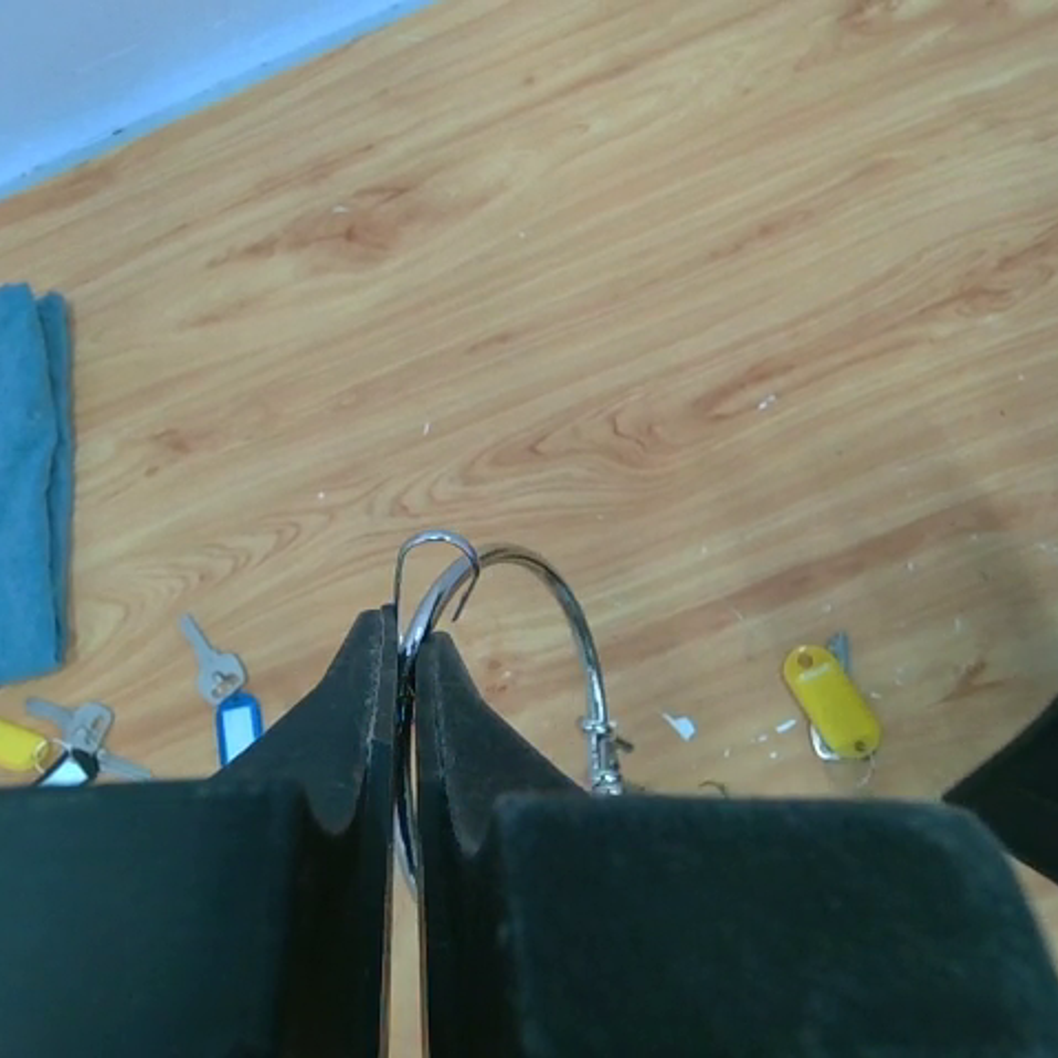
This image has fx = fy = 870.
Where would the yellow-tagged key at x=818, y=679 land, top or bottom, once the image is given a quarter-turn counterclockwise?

top

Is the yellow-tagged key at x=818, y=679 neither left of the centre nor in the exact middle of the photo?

yes

